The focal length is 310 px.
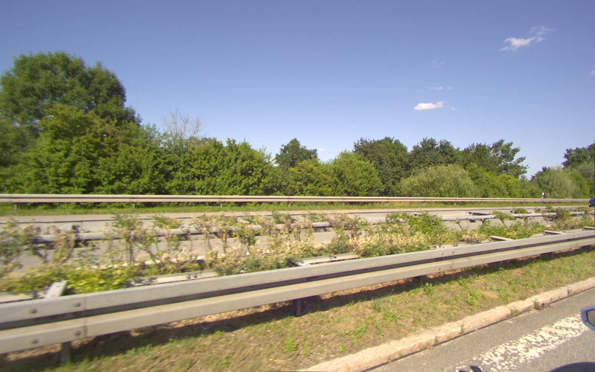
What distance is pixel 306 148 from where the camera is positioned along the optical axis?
175 ft

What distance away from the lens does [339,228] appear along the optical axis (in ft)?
13.2

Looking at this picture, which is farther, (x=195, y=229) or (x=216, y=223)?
(x=216, y=223)

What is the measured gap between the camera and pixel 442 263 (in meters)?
3.97

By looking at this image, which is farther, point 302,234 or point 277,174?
point 277,174

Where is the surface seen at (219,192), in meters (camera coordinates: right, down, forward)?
(-4.82, 0.22, 18.31)

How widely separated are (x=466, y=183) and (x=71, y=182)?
31698mm

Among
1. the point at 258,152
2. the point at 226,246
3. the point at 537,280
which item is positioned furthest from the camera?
the point at 258,152

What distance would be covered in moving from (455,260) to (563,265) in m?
3.04

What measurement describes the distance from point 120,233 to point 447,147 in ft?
184

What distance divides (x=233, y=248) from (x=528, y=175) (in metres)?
64.2

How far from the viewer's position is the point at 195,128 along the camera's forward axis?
28.2 meters

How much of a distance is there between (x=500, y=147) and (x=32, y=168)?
225 feet

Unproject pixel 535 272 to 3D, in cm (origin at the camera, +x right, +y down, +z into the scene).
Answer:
(391, 134, 505)

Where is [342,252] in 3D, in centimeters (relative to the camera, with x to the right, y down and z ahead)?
(55, 79, 394)

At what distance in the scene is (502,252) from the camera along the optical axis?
4.74m

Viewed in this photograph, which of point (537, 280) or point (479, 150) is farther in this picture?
point (479, 150)

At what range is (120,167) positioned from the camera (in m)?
15.3

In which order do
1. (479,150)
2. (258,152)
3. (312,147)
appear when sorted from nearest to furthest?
(258,152) < (312,147) < (479,150)

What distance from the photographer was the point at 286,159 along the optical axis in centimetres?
5323

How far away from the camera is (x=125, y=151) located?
15.4 m

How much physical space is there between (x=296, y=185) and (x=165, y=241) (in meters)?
18.9

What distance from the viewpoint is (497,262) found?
16.7 ft
